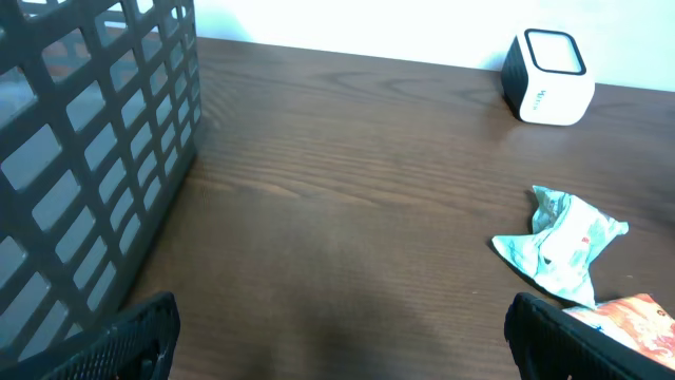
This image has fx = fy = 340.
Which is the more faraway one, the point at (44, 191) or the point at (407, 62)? the point at (407, 62)
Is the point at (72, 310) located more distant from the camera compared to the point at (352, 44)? no
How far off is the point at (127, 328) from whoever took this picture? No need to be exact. 8 centimetres
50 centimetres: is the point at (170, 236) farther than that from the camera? no
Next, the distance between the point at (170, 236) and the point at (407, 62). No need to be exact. 45 centimetres
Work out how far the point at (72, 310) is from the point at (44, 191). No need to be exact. 7 centimetres
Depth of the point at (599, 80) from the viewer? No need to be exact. 57 centimetres
